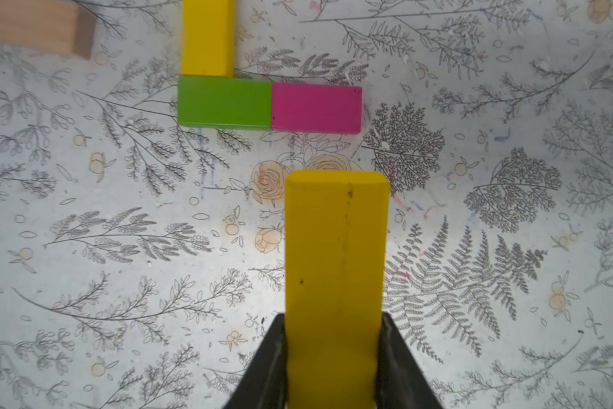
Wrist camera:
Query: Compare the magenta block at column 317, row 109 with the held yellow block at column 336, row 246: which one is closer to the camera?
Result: the held yellow block
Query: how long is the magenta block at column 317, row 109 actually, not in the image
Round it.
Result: 0.06 m
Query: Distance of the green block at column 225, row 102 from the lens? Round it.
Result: 0.17 m
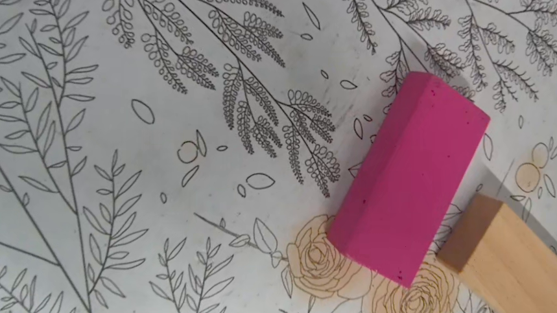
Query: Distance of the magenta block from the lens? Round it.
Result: 0.14 m
